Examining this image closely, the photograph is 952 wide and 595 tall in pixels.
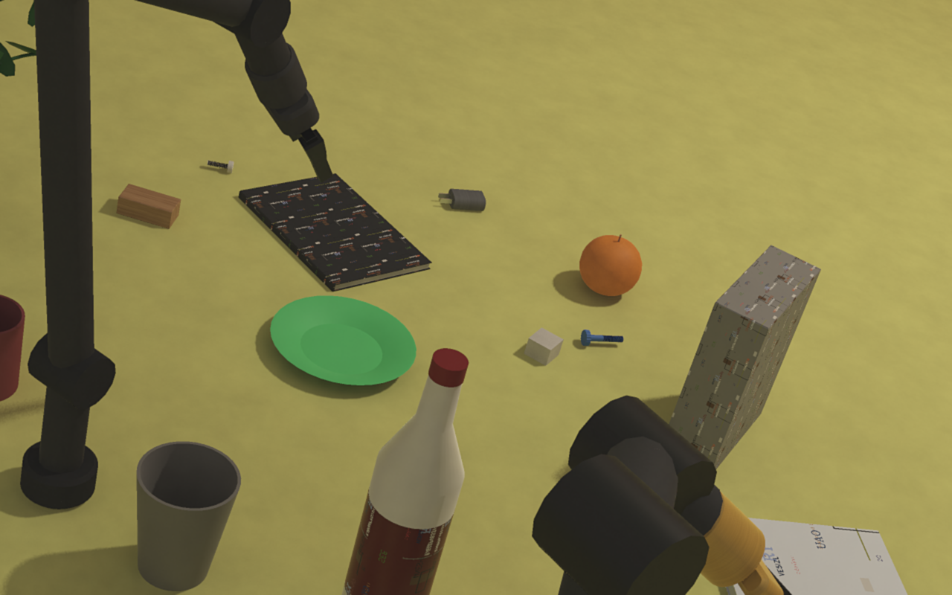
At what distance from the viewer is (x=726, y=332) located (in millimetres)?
1693

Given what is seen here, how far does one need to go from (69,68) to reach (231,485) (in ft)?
1.355

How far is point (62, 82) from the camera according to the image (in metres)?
1.242

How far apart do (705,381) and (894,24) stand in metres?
1.550

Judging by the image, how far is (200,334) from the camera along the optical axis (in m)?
1.784

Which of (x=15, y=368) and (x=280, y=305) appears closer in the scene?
(x=15, y=368)

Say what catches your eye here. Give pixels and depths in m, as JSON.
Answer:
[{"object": "block", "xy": [544, 346], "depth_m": 1.877}, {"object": "charger", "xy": [464, 199], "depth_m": 2.121}]

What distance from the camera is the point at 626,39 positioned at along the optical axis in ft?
8.902

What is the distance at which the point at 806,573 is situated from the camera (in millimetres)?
1663

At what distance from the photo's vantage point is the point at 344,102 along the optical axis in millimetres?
2302

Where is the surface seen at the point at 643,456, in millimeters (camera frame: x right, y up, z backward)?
(129, -122, -1262)

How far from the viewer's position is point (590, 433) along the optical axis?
134.3cm

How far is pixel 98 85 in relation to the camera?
217.9cm

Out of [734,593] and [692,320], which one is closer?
[734,593]

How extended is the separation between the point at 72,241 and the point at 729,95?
1.500m

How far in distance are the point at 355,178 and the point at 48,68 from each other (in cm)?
91.6

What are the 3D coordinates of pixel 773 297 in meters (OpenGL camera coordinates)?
(0.312, 0.000, -1.721)

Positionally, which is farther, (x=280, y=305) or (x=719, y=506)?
(x=280, y=305)
